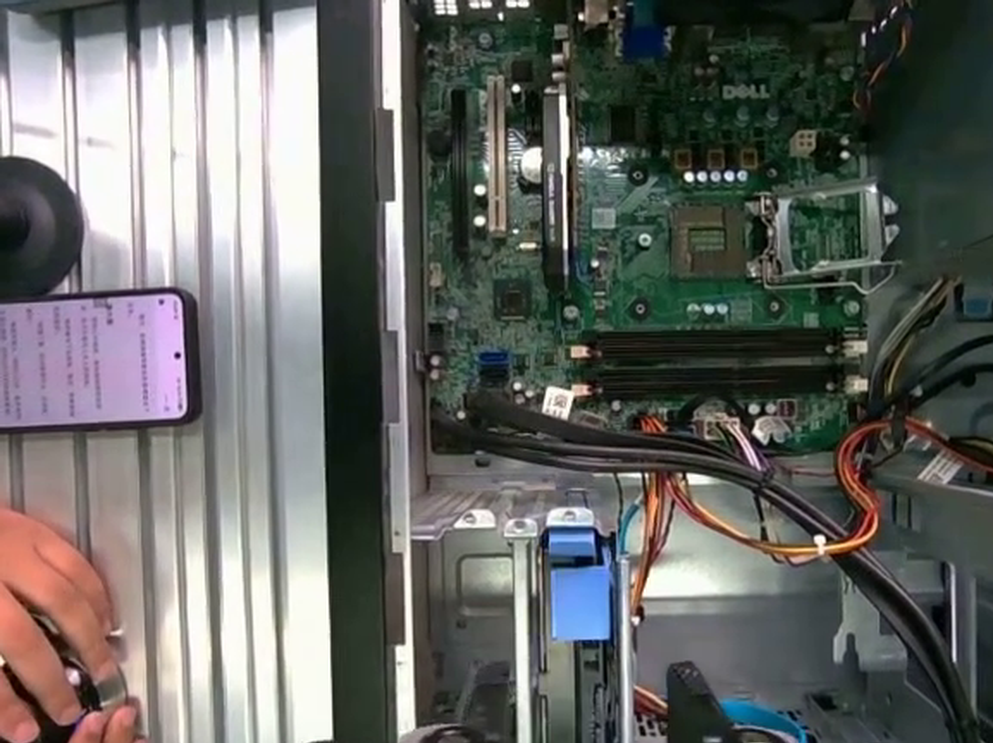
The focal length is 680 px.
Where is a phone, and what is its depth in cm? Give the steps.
Pixel: (90, 360)
Opposite edges: (95, 293), (101, 428)
Size in pixels = √((101 - 95)² + (428 - 293)²) = 135 px
True size ≈ 7.9 cm
Distance from the camera = focal length × true size / size in pixels = 680 × 7.9 / 135 = 39.8 cm
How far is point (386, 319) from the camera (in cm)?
23.2
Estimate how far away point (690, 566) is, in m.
0.399
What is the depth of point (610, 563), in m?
0.250
